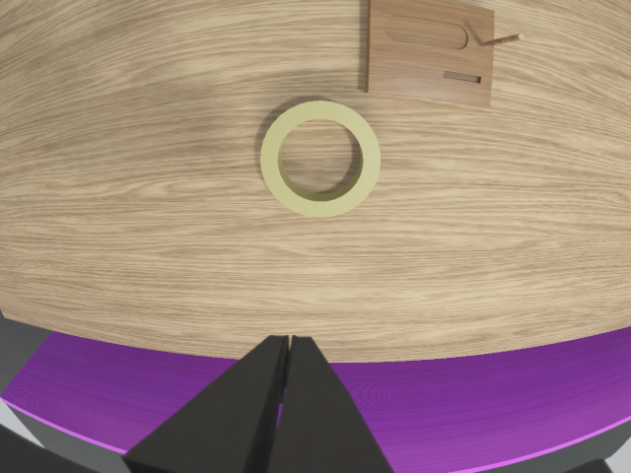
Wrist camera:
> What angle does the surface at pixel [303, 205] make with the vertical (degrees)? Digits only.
90
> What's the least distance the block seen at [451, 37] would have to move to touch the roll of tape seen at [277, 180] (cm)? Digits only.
2
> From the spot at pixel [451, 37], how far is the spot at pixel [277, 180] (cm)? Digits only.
21
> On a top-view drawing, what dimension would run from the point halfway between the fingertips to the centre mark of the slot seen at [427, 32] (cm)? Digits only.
17
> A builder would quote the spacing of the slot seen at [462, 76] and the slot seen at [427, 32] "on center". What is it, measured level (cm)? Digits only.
5
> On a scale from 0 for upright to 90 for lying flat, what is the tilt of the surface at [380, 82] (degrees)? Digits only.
90
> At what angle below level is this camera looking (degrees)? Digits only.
65
